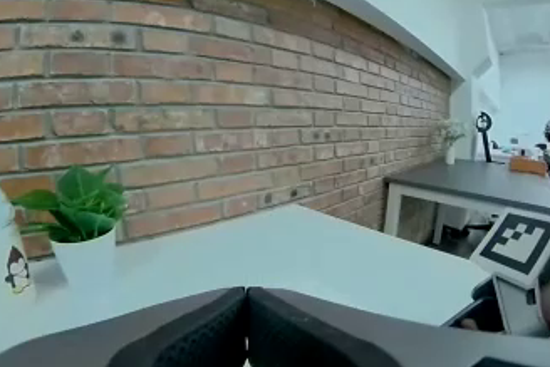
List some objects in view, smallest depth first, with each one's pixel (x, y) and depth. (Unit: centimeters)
1. green potted plant: [84, 208], 34.0 cm
2. white flower vase: [89, 263], 34.3 cm

